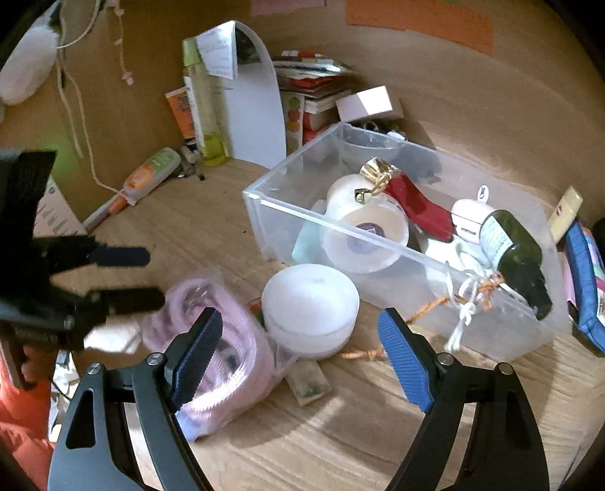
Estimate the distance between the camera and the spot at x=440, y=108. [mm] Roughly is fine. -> 227 mm
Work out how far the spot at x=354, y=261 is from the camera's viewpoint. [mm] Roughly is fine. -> 146 mm
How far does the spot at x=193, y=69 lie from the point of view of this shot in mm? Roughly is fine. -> 221 mm
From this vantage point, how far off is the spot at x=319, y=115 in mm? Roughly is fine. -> 256 mm
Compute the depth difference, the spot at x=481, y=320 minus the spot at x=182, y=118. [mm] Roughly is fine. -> -209 mm
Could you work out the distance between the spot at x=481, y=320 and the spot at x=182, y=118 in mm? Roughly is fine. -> 464 mm
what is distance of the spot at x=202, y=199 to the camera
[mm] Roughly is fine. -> 279 mm
